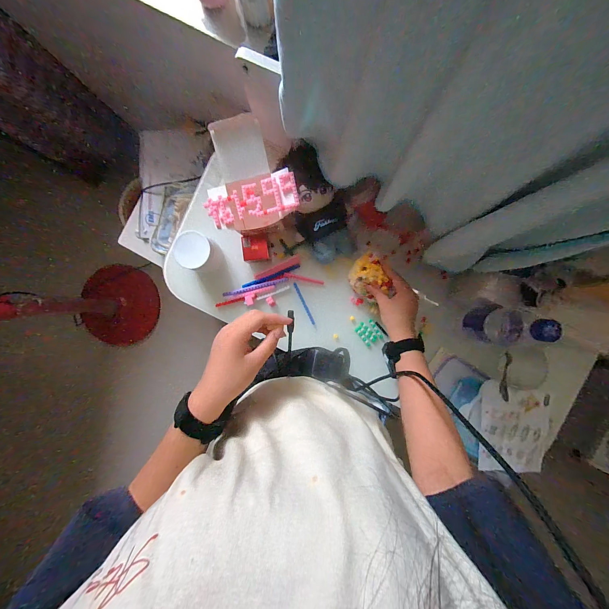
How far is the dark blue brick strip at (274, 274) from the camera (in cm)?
59.2
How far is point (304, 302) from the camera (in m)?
0.58
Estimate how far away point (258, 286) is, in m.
0.58
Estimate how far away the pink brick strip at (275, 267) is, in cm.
58.1
